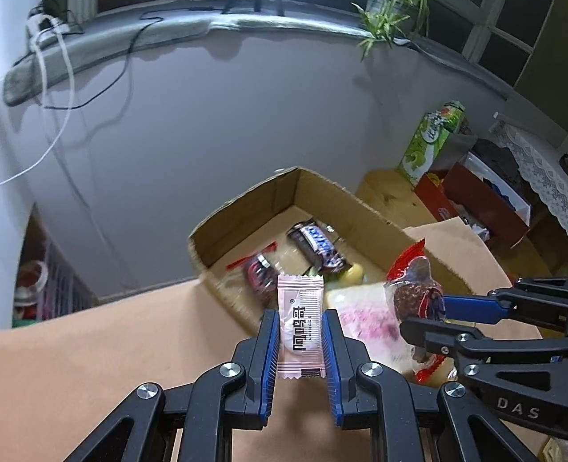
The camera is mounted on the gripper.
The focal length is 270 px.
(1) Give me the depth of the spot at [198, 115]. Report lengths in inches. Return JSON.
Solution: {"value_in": 20.3}
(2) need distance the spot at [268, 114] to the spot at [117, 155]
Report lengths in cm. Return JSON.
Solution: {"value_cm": 34.8}
